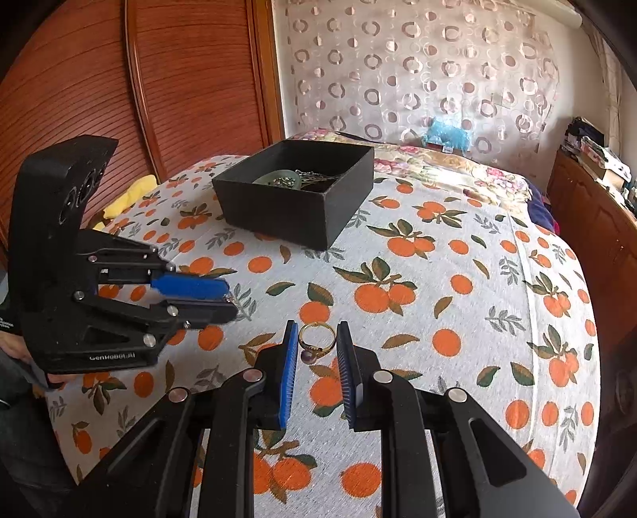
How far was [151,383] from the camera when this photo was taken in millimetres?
132

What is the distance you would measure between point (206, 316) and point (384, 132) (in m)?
2.11

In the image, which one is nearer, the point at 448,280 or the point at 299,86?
the point at 448,280

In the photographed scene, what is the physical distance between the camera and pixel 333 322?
163mm

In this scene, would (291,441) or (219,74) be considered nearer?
(291,441)

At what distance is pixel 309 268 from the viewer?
0.655ft

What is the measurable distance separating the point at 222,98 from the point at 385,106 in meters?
1.33

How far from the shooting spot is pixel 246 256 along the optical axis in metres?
0.22

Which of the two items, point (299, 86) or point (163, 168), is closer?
point (163, 168)

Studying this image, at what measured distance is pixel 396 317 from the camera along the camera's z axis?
160mm

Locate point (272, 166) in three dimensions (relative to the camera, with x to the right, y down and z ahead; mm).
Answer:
(-57, -130, 289)

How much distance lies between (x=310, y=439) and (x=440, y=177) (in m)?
1.12

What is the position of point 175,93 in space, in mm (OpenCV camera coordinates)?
(-575, -715, 678)

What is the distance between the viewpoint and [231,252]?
22.3 centimetres

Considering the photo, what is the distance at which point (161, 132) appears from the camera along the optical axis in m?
0.71

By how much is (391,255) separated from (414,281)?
0.03m

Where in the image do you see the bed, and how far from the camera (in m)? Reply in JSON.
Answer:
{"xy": [457, 279], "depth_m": 0.177}

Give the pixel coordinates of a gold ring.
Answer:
(316, 338)

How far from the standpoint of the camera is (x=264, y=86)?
3.509ft
